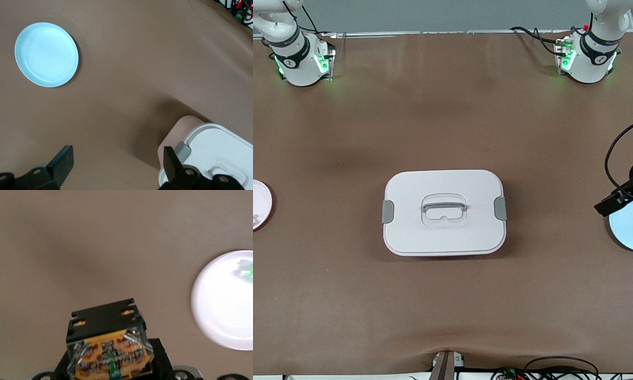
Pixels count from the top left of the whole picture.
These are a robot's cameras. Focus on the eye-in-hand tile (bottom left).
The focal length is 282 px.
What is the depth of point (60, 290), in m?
0.553
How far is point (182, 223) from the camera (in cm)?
52.6
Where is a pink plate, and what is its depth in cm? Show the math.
Location: (242, 310)
Opposite edges: (246, 250), (246, 350)
Size in pixels = 350 - 250 = 100 px
Actual size: about 18.5 cm
Distance from the camera = focal length * actual size / size in pixels = 282 * 18.5 / 100 = 52.2 cm
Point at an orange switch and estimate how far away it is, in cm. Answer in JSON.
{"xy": [109, 352], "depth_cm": 12.1}
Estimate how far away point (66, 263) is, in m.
0.549
